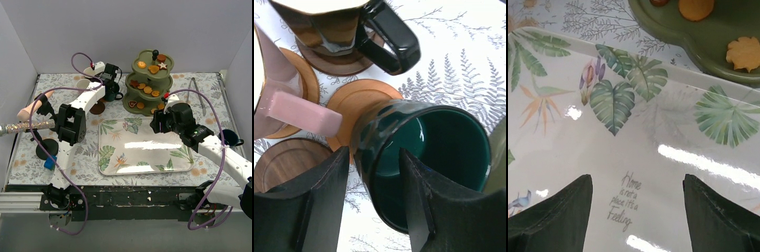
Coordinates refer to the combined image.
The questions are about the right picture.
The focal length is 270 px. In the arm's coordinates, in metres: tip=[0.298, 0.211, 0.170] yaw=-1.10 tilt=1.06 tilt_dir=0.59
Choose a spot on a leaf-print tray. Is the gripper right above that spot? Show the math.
Leaf-print tray: at (626, 136)
Spot straight below the gripper: (667, 186)
Gap right in the image ≈ -0.046 m
Gap up in the image ≈ 0.057 m
Image right, in the arm's axes = (cos(yaw), sin(yaw)) = (cos(-1.10), sin(-1.10)) = (0.454, -0.891)
Image up, in the arm's axes = (-sin(yaw), cos(yaw)) = (0.891, 0.454)
Move = gap right · image right + gap up · image up = -0.046 · (0.454, -0.891) + 0.057 · (0.891, 0.454) = (0.030, 0.067) m
Goal = tip + move = (0.298, 0.211) + (0.030, 0.067) = (0.328, 0.278) m
Distance to move = √(0.030² + 0.067²) = 0.073 m
Lined up (within 0.02 m)? 0.073 ≥ 0.02, so no
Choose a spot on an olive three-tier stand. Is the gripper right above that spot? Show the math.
Olive three-tier stand: at (741, 21)
Spot straight below the gripper: (667, 186)
Gap right in the image ≈ 0.088 m
Gap up in the image ≈ 0.185 m
Image right, in the arm's axes = (cos(yaw), sin(yaw)) = (cos(-1.10), sin(-1.10)) = (0.454, -0.891)
Image up, in the arm's axes = (-sin(yaw), cos(yaw)) = (0.891, 0.454)
Move = gap right · image right + gap up · image up = 0.088 · (0.454, -0.891) + 0.185 · (0.891, 0.454) = (0.205, 0.006) m
Goal = tip + move = (0.298, 0.211) + (0.205, 0.006) = (0.503, 0.217) m
Distance to move = √(0.205² + 0.006²) = 0.205 m
Lined up (within 0.02 m)? 0.205 ≥ 0.02, so no
